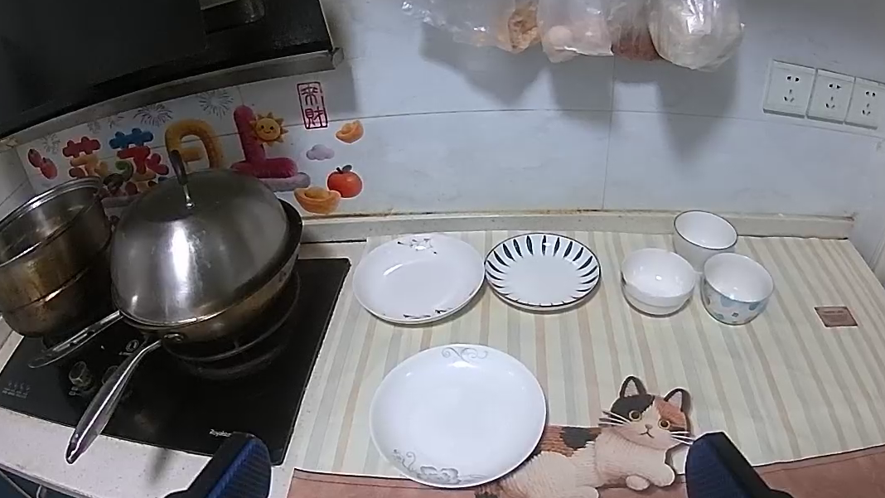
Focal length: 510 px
1. I'm trying to tell which is farther from the camera, the white bowl at (659, 280) or the black cooktop at (175, 411).
the white bowl
2. The larger white plate at (456, 414) width? In cm, please.
21.3 cm
3. The white bowl at (659, 280) to the black cooktop at (175, 411), how far? In cm, please.
73.8 cm
